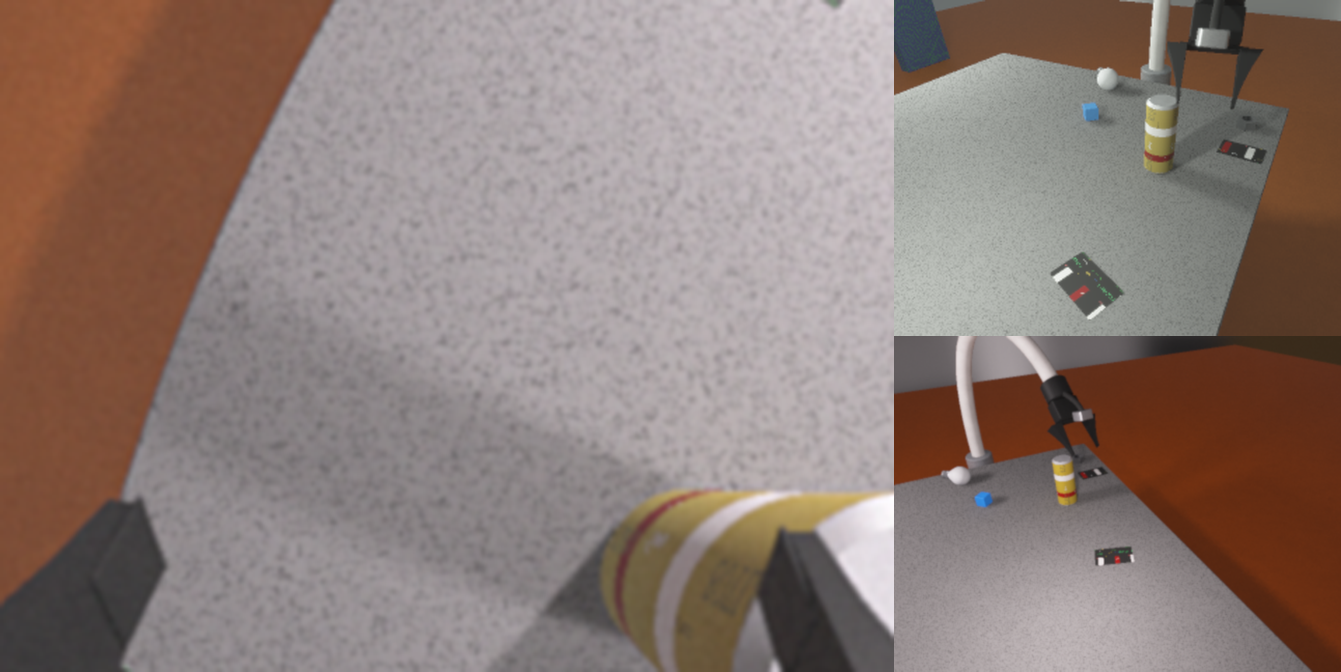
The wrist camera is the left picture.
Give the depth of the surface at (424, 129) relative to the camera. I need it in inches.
Roughly 9.7 in
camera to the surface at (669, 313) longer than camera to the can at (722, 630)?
Yes
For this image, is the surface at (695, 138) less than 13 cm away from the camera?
No
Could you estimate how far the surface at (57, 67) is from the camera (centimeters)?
Roughly 98.2 cm
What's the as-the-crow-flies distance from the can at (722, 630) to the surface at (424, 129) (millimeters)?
Roughly 197 mm
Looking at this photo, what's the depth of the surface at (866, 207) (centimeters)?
Roughly 23.2 cm
